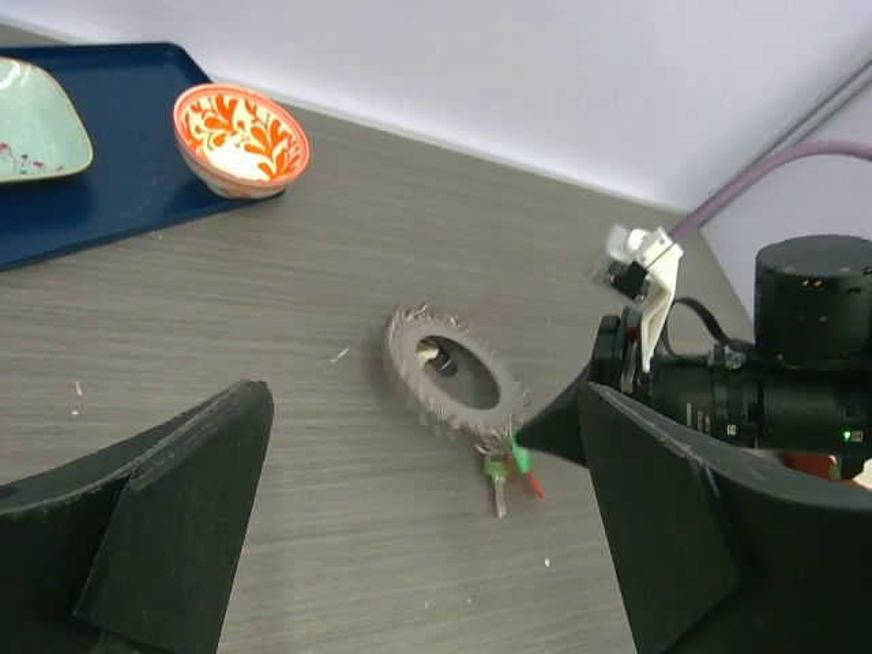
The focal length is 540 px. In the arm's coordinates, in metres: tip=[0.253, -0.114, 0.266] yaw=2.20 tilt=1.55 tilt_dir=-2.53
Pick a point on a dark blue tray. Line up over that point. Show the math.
Dark blue tray: pixel (138, 190)
Where the gripper would land: (253, 588)
Gap right in the picture ≈ -0.154 m
Gap up in the picture ≈ 0.291 m
Picture right, in the arm's axes = (cos(yaw), sin(yaw)) = (cos(2.20), sin(2.20)) = (-0.589, 0.808)
Picture up, in the arm's axes = (-sin(yaw), cos(yaw)) = (-0.808, -0.589)
Move = gap right × picture right + gap up × picture up = -0.154 × (-0.589, 0.808) + 0.291 × (-0.808, -0.589) = (-0.144, -0.296) m
Target = tip + move = (0.253, -0.114) + (-0.144, -0.296) = (0.109, -0.410) m
Distance to move = √((-0.144)² + (-0.296)²) = 0.329 m
Lined up already (within 0.02 m)? 0.329 ≥ 0.02, so no
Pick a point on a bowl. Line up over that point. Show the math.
Bowl: pixel (240, 142)
Where the gripper would land: (253, 588)
Gap right in the picture ≈ -0.090 m
Gap up in the picture ≈ 0.367 m
Picture right, in the arm's axes = (cos(yaw), sin(yaw)) = (cos(2.20), sin(2.20)) = (-0.589, 0.808)
Picture up, in the arm's axes = (-sin(yaw), cos(yaw)) = (-0.808, -0.589)
Move = gap right × picture right + gap up × picture up = -0.090 × (-0.589, 0.808) + 0.367 × (-0.808, -0.589) = (-0.244, -0.289) m
Target = tip + move = (0.253, -0.114) + (-0.244, -0.289) = (0.009, -0.403) m
Distance to move = √((-0.244)² + (-0.289)²) = 0.378 m
Lined up already (within 0.02 m)? 0.378 ≥ 0.02, so no
